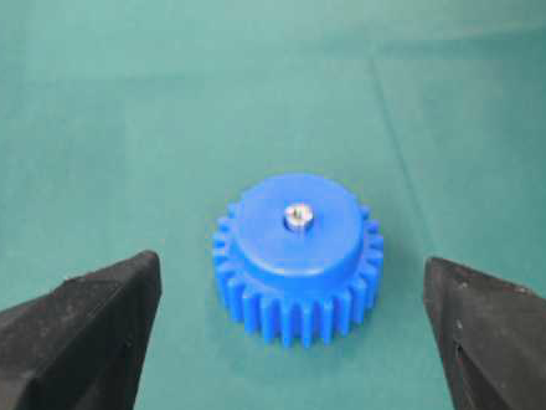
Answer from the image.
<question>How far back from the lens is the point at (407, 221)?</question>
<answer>Approximately 41.7cm.</answer>
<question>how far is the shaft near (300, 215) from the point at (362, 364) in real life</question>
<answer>Approximately 7.3cm.</answer>
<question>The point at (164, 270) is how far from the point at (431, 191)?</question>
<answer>Approximately 14.7cm.</answer>
